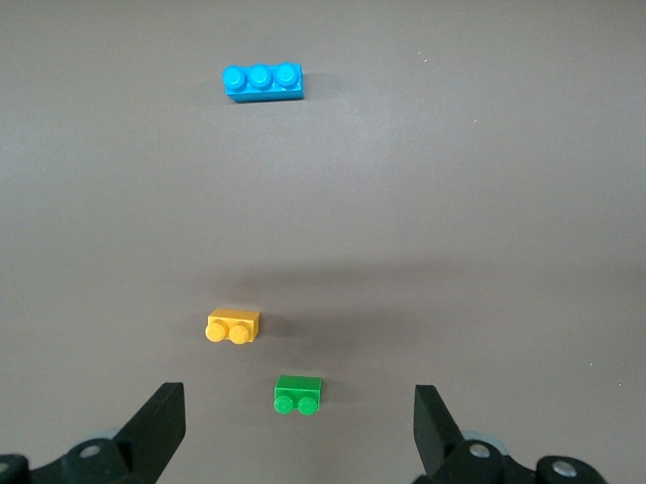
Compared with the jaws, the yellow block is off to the left.
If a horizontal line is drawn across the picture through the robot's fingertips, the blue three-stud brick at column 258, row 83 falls above it.
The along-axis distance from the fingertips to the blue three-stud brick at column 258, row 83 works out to 317 millimeters.
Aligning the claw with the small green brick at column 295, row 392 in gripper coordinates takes 32 millimeters left and 169 millimeters down.
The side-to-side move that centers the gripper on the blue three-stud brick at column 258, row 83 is 70 millimeters left.
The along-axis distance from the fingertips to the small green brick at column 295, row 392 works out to 355 millimeters.
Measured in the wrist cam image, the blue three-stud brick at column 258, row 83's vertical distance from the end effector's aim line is 228 millimeters up.
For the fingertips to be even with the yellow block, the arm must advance 347 millimeters.
